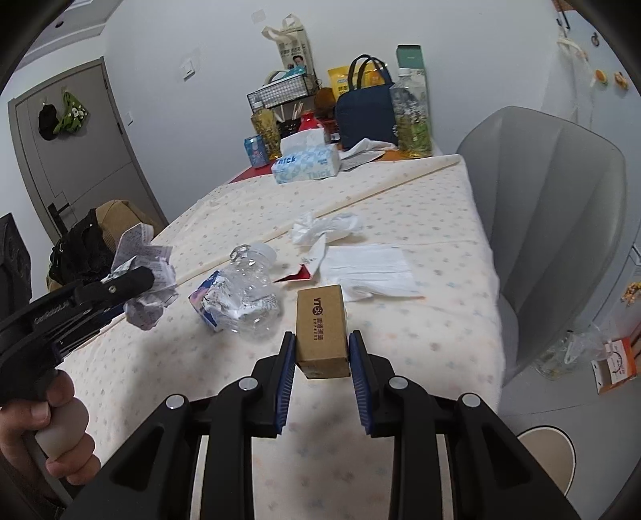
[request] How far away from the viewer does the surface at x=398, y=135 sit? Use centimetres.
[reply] 51.9 cm
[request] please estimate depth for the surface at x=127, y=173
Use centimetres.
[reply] 130.4 cm
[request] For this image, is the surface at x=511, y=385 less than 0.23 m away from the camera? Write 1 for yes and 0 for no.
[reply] 0
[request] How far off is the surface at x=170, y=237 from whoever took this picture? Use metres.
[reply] 0.503 m
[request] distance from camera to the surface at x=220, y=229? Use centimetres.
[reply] 44.1 cm
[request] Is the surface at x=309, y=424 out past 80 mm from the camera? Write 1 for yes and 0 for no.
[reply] 1
